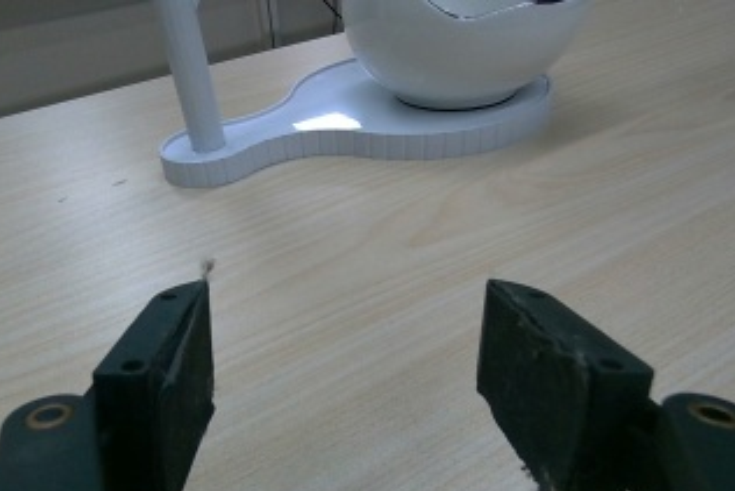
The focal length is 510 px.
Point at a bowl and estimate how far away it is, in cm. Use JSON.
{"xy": [452, 52], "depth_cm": 24.7}
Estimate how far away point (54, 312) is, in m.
0.208
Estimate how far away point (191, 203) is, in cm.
27.0
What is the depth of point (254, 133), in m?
0.296
